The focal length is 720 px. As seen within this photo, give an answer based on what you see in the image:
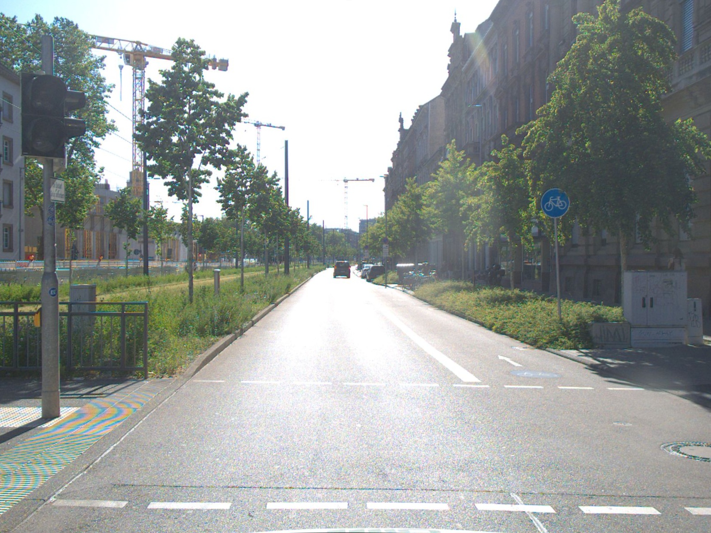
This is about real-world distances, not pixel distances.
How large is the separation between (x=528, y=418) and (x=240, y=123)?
11.5m

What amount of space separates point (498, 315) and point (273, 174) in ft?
34.9

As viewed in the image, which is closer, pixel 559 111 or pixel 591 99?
pixel 559 111

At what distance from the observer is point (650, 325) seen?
1447cm

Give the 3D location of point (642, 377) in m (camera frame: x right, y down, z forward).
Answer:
(4.15, 1.53, 10.43)

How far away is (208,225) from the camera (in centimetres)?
7597

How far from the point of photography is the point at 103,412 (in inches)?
283

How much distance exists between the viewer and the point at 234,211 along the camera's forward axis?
2640cm

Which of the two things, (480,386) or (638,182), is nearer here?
(480,386)

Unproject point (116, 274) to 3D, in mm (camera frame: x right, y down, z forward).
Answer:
(-15422, 480, 46050)

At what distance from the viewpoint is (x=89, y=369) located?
368 inches

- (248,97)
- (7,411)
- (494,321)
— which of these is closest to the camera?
(7,411)

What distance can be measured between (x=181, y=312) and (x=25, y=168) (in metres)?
48.2

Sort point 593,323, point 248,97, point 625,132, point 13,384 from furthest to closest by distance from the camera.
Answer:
point 248,97
point 625,132
point 593,323
point 13,384

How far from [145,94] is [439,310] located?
45.7 ft

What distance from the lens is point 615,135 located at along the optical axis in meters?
15.7

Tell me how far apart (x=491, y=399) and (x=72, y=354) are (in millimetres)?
5366

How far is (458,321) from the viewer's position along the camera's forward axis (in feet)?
69.7

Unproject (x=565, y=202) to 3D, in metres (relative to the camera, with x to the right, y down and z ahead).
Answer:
(4.46, -1.30, 15.24)

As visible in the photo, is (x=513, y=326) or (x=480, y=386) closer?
(x=480, y=386)

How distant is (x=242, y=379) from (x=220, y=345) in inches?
109

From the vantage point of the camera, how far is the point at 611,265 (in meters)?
27.7

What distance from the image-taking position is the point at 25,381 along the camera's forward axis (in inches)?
360
